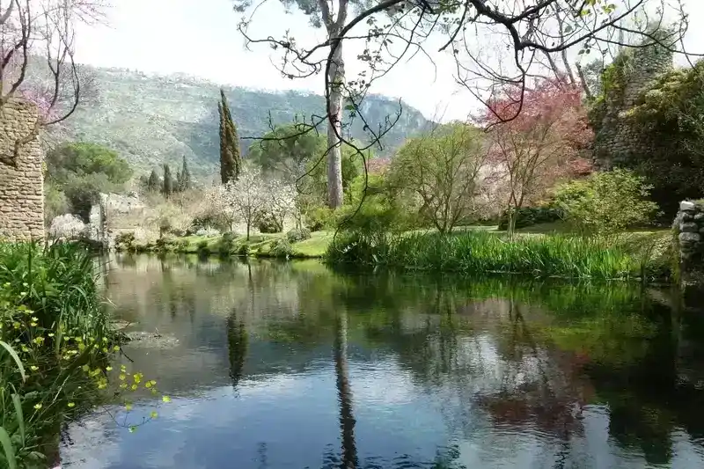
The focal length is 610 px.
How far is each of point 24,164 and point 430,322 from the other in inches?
395

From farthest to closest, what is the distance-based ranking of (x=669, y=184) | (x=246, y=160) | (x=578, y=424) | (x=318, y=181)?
(x=246, y=160)
(x=318, y=181)
(x=669, y=184)
(x=578, y=424)

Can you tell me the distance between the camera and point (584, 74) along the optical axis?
2455 cm

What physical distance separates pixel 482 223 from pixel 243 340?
622 inches

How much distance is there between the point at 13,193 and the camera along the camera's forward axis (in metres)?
13.3

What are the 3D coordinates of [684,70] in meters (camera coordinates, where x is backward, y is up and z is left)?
(-16.84, 4.55, -9.24)

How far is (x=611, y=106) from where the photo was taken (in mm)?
20219

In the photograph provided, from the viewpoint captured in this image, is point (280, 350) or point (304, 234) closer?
point (280, 350)

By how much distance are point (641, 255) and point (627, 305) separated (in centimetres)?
317

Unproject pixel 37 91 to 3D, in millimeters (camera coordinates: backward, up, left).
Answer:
(-16141, 3801, 8388)

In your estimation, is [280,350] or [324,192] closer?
[280,350]

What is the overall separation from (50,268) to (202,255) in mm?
17814

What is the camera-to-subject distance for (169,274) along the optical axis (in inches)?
653

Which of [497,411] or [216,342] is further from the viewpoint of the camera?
[216,342]

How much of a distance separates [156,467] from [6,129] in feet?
37.8

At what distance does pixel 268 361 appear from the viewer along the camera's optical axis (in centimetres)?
680

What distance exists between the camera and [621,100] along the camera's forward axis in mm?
19859

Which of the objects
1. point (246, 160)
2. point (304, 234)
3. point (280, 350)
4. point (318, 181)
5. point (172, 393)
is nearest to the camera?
point (172, 393)

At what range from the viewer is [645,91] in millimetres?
18500

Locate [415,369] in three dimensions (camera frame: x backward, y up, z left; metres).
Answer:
(-6.43, -1.43, -0.68)

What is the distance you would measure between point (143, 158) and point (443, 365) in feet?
190

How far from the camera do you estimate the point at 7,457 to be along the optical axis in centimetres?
246

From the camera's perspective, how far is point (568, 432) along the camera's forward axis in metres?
4.55
